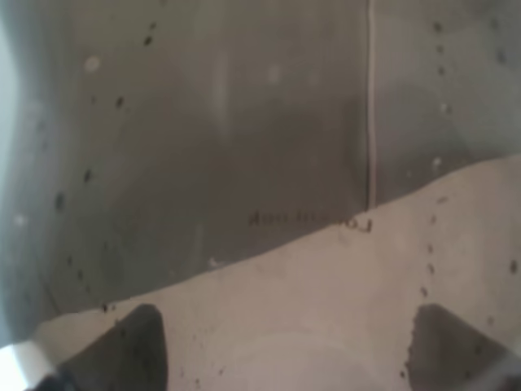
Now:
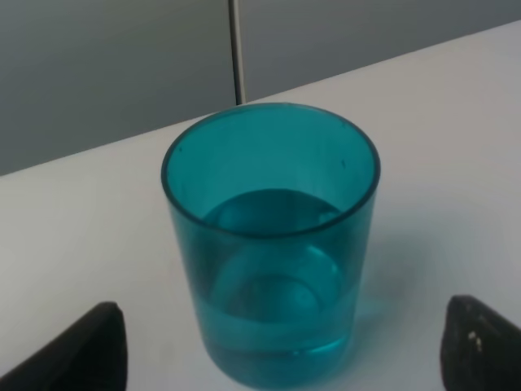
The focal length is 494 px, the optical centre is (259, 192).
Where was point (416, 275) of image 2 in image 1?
out of view
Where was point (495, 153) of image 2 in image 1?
out of view
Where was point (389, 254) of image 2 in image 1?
out of view
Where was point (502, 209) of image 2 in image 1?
out of view
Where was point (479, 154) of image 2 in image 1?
out of view
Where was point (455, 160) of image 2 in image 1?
out of view
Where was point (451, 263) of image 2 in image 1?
out of view
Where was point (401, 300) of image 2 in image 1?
out of view
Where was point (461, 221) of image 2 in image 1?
out of view
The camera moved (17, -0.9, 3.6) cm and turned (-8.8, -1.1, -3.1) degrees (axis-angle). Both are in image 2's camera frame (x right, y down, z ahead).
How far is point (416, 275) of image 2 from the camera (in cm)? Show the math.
Match in image 1: out of view, so can't triangulate
Depth by eye ~ 24.1 cm
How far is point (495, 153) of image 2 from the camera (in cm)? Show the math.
Match in image 1: out of view, so can't triangulate
Depth by eye ~ 31.1 cm
